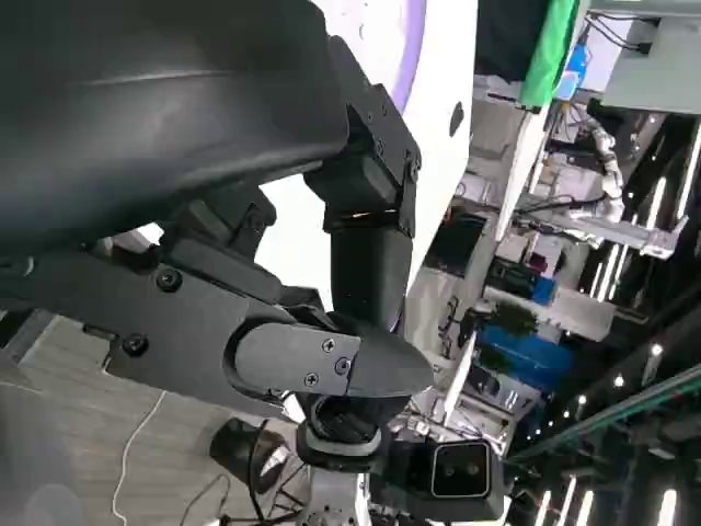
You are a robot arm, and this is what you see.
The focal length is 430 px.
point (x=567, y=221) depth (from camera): 202 cm
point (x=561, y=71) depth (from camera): 87 cm
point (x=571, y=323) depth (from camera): 430 cm
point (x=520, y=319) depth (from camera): 447 cm
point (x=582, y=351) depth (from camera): 438 cm
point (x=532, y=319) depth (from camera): 443 cm
